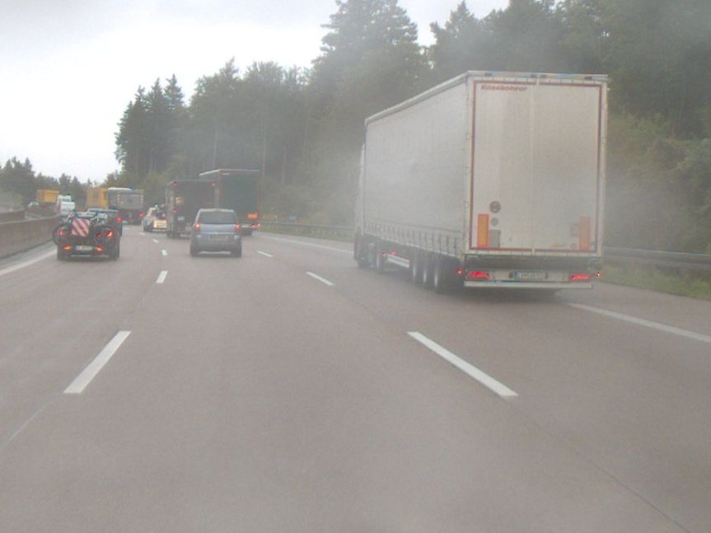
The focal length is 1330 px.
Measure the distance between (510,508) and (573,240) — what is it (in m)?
16.5

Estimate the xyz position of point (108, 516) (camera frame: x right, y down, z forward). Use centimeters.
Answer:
(-127, 123, 684)

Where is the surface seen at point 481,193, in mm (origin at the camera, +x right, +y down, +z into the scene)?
(2171, -1214, 23000)

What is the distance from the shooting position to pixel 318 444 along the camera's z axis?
898 centimetres

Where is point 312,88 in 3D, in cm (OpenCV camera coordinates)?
(-73, -292, 2280)

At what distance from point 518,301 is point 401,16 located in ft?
16.8

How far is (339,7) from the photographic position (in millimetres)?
22639

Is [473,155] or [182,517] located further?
[473,155]

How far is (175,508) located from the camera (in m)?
7.10

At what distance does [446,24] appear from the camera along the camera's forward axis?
22.9m

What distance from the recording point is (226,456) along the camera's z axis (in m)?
8.65

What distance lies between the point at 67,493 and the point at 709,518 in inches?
135

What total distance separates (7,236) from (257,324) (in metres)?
21.1

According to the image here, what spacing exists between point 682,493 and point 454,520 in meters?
1.58

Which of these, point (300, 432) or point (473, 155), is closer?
point (300, 432)

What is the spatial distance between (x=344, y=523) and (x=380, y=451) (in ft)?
6.92

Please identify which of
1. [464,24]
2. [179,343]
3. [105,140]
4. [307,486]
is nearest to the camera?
[307,486]

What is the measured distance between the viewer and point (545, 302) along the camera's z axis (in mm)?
23258

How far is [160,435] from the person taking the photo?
9294 mm

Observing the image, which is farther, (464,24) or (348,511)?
(464,24)

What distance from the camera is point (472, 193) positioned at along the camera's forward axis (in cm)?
2300

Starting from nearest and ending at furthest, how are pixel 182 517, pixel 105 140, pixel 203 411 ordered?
1. pixel 182 517
2. pixel 203 411
3. pixel 105 140

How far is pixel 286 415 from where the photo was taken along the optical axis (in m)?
10.3
